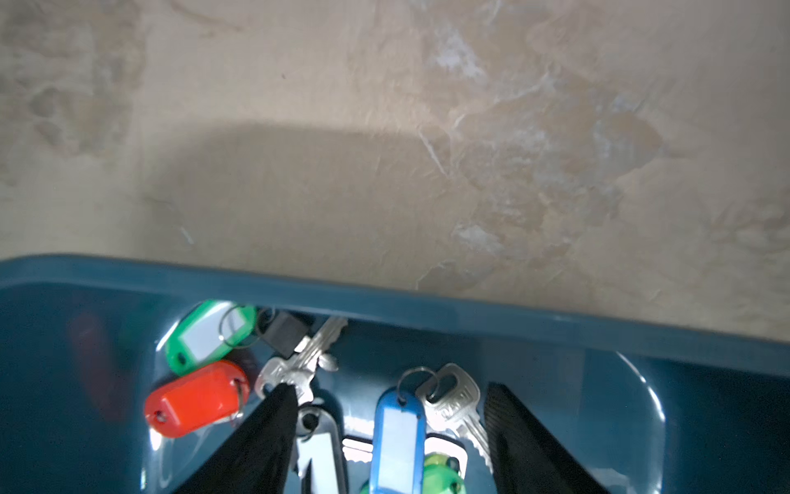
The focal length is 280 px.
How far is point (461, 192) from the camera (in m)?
0.119
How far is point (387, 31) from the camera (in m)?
0.121
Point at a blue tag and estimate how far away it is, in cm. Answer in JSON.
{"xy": [399, 429], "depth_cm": 11.6}
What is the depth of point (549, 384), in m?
0.118
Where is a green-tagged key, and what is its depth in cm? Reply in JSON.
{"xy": [196, 345], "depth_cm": 12.0}
